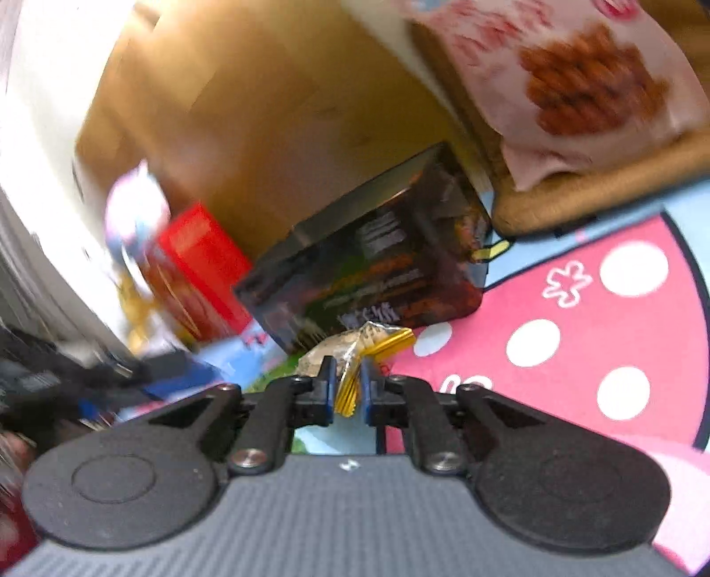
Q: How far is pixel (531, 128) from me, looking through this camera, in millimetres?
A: 221 mm or so.
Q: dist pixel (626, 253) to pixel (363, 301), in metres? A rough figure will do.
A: Just about 0.18 m.
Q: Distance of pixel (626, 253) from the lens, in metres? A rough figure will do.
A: Its depth is about 0.13 m.
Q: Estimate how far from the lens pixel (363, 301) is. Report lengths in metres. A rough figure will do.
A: About 0.23 m.
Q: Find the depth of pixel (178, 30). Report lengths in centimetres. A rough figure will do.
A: I'd say 32 cm.
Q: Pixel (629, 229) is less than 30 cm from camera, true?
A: yes
